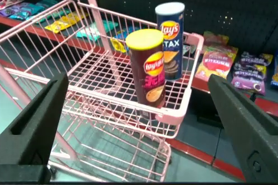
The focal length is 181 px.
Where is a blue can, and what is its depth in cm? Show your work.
Location: (172, 38)
Edges: (167, 79), (170, 2)
Size in the image = sqrt((170 - 167)**2 + (79 - 2)**2) = 77 px
Real size ~ 20.7 cm
Distance = focal length * real size / size in the image = 181 * 20.7 / 77 = 48.7 cm
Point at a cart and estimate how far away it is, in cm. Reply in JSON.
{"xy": [164, 118], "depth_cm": 32.5}
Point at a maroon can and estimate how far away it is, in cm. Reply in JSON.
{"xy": [151, 68], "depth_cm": 34.2}
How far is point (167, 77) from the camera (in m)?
0.533
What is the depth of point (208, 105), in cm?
107.6
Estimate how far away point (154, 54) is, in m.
0.323
